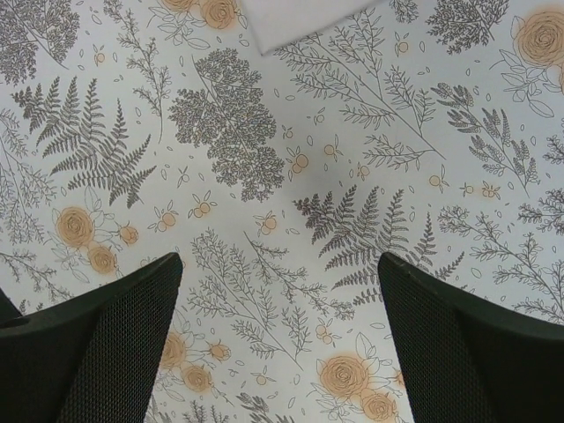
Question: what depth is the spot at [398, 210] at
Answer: I'd say 28.4 cm.

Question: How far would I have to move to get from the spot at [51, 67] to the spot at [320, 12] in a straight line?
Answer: It comes to 24.7 cm.

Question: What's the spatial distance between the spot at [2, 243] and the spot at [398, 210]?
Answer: approx 38.7 cm

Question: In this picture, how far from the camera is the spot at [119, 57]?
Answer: Somewhere near 30.3 cm.

